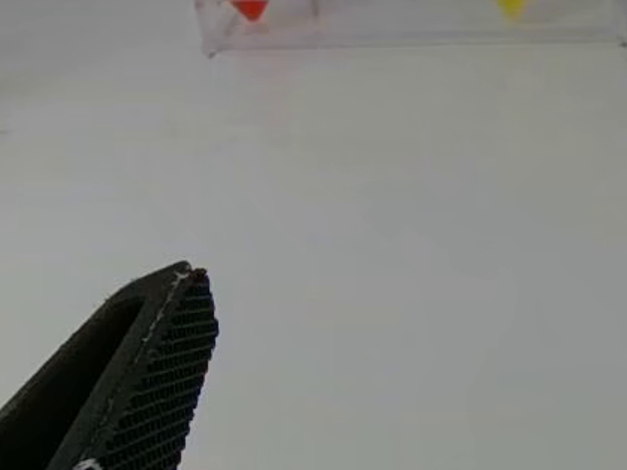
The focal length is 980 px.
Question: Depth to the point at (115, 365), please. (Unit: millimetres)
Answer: Its depth is about 107 millimetres.

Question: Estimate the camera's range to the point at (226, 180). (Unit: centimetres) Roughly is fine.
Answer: Roughly 45 centimetres from the viewpoint.

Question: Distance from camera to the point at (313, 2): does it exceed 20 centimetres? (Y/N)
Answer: Y.

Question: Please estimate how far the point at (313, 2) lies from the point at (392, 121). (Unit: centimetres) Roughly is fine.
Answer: Around 12 centimetres.

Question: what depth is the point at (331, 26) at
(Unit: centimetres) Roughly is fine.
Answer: I'd estimate 57 centimetres.

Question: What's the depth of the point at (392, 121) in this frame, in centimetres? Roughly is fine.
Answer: Maybe 48 centimetres.

